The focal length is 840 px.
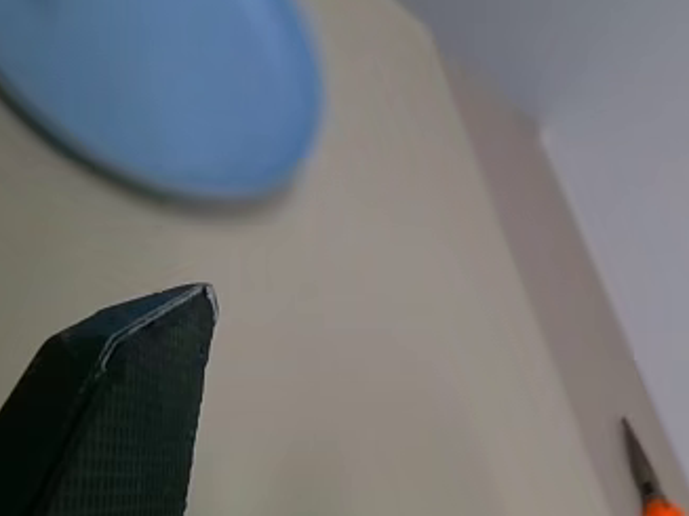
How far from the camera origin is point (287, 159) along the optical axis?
415mm

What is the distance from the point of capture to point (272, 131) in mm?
421

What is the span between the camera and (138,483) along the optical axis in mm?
79

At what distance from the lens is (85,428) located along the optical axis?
6.9cm

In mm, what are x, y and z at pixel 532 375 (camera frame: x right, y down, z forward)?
(124, 78, 540)

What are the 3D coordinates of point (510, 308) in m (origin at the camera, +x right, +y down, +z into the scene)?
(0.117, 0.035, 0.574)

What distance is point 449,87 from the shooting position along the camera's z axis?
0.756m

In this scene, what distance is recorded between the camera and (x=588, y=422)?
0.573 metres

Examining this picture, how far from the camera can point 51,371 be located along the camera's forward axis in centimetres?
7.4

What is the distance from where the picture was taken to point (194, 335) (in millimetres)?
98

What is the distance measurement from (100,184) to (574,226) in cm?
58.2

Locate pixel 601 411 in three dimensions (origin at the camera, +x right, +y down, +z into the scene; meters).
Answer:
(0.190, 0.114, 0.600)

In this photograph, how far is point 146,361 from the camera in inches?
3.22
